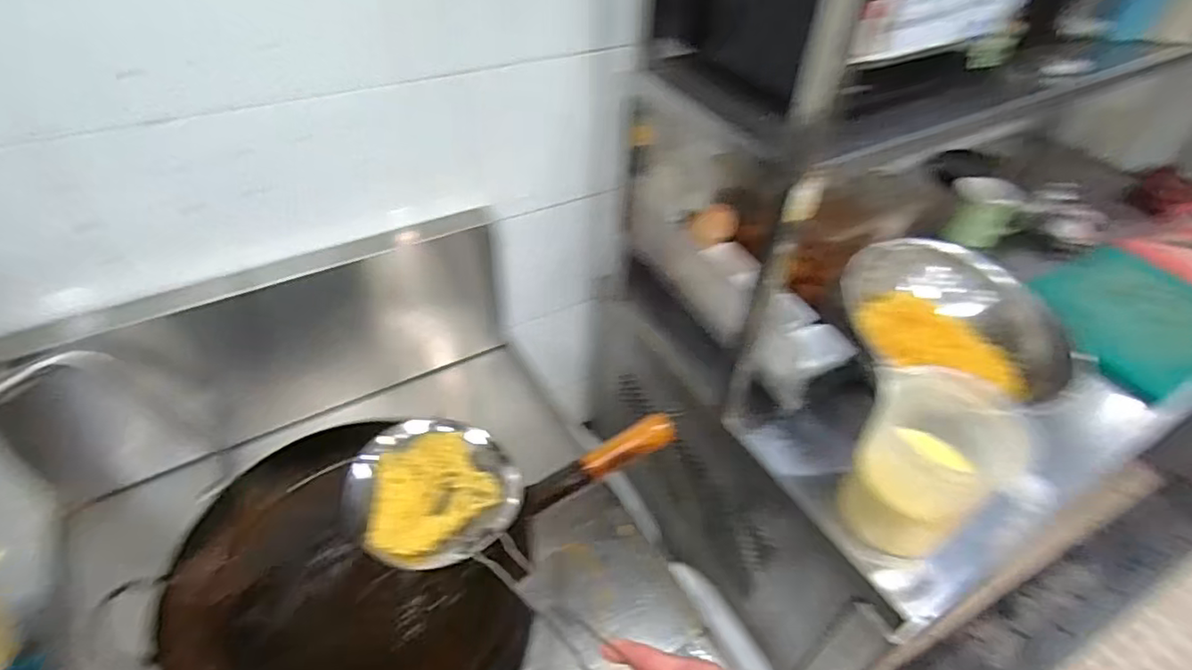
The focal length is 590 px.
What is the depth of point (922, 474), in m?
0.69
